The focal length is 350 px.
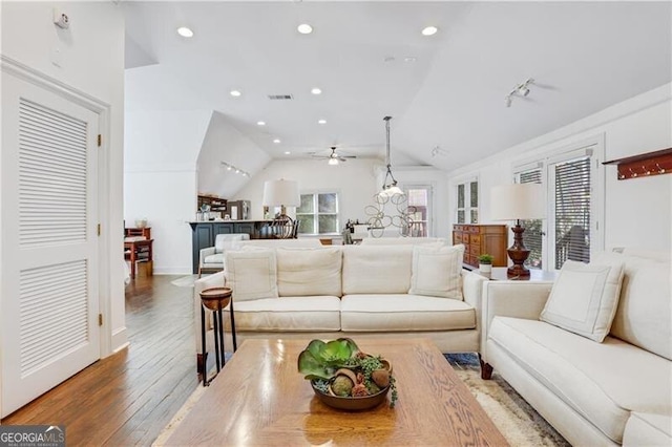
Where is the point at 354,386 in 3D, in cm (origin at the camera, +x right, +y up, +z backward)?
(7, -60, -127)

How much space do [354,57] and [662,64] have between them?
284 centimetres

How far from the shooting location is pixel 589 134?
405 cm

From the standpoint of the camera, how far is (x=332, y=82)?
477cm

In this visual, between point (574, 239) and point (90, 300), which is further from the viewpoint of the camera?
point (574, 239)

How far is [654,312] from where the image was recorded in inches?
66.6

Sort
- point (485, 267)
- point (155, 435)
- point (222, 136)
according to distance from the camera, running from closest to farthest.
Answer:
1. point (155, 435)
2. point (485, 267)
3. point (222, 136)

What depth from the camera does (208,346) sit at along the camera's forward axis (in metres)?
2.59

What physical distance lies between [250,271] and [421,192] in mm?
7288

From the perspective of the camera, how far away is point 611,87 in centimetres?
340

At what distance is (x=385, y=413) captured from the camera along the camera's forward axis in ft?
4.08

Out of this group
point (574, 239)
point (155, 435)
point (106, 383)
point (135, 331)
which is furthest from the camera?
point (574, 239)

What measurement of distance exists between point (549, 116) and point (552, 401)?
3937 millimetres

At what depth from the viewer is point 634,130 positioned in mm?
3414

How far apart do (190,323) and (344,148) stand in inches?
251

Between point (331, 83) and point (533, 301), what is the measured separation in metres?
3.79

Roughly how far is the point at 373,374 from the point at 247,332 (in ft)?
4.92

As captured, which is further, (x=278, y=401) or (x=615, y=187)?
(x=615, y=187)

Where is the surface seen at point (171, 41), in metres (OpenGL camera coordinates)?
(-1.81, 2.01, -3.80)

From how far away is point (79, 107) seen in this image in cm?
262

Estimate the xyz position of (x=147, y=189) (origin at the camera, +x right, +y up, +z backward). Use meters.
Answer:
(-4.00, 0.72, -7.32)

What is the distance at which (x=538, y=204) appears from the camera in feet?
8.92

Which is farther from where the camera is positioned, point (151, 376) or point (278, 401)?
point (151, 376)
